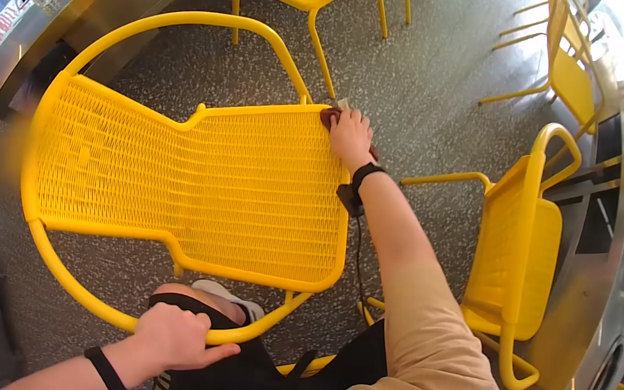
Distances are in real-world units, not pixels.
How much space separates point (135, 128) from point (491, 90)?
1.67 meters

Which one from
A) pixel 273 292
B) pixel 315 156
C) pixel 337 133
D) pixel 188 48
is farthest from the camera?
pixel 188 48

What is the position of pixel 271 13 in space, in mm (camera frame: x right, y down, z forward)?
(-162, -898, 1177)

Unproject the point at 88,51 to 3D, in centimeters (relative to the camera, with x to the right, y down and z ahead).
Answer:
(-36.6, -24.8, 31.7)

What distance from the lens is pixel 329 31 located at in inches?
46.50

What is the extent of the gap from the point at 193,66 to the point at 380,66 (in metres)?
0.85

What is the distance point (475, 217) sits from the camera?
115.6cm

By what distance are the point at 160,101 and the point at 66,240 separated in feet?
2.65

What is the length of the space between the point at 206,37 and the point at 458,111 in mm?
1266

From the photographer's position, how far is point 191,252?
0.60 m

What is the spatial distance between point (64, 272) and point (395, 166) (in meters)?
1.10

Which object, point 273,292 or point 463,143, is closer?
point 273,292

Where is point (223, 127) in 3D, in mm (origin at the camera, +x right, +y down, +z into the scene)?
(-205, -161, 628)

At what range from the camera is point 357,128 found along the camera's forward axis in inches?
23.50

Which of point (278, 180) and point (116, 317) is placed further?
point (278, 180)

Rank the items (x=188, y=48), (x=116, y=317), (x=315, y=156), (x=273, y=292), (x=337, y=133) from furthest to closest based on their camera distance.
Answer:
1. (x=188, y=48)
2. (x=273, y=292)
3. (x=315, y=156)
4. (x=337, y=133)
5. (x=116, y=317)

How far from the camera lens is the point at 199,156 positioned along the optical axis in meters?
0.62

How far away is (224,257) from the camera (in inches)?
23.62

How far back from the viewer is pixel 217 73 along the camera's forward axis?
3.623ft

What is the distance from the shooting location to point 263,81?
3.663ft

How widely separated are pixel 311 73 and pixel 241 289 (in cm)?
91.9

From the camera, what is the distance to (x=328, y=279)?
607mm
